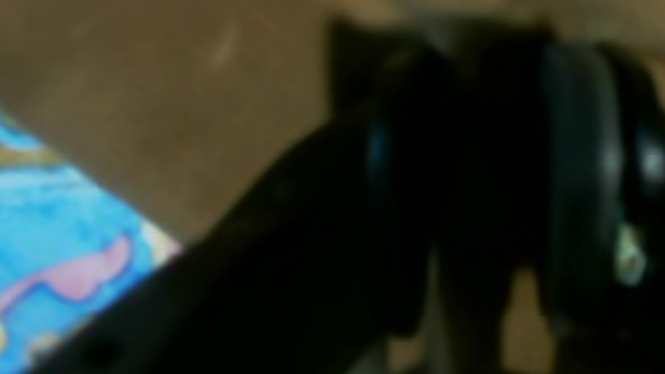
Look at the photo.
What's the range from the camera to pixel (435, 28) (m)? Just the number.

0.116

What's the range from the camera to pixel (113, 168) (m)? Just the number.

0.121

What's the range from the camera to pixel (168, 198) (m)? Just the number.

0.120

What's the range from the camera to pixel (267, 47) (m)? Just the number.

0.118

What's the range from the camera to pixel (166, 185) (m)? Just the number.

0.120

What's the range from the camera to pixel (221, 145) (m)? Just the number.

0.119

